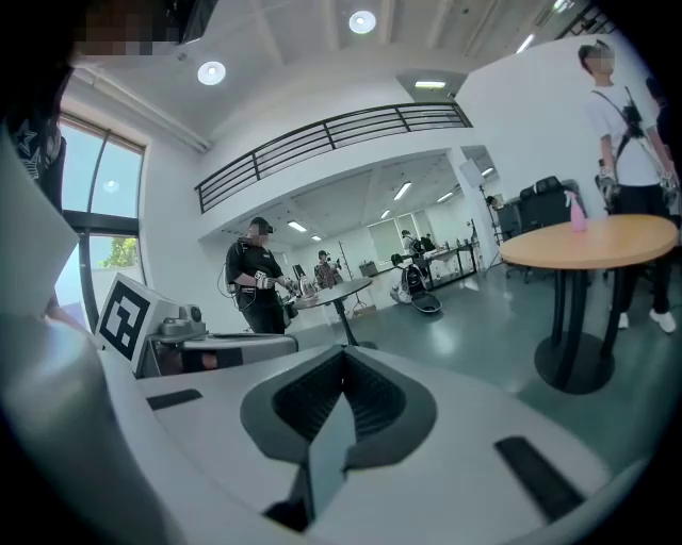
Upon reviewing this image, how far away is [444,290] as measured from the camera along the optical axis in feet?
7.935

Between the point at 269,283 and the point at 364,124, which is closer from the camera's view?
the point at 269,283

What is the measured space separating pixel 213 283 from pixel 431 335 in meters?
4.126

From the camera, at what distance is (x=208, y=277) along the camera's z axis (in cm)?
298.3

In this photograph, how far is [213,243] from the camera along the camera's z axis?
10.906ft

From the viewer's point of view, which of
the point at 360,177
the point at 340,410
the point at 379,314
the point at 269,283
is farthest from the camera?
the point at 360,177

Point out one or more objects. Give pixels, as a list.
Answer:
- pink bottle (577, 210)

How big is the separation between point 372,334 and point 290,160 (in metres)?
3.383

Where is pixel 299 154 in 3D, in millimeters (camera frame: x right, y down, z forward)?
(-803, -2292, 2693)

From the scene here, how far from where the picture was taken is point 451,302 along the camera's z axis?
1.936m

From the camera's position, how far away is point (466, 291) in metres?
2.057

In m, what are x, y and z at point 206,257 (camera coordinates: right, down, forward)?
(-3.056, -0.353, 3.036)

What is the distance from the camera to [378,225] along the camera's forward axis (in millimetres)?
7042

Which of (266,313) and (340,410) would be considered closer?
(340,410)

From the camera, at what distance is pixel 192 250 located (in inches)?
105.59

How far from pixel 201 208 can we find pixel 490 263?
6275 millimetres

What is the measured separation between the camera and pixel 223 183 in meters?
2.866

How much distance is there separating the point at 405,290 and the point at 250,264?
205.1 centimetres
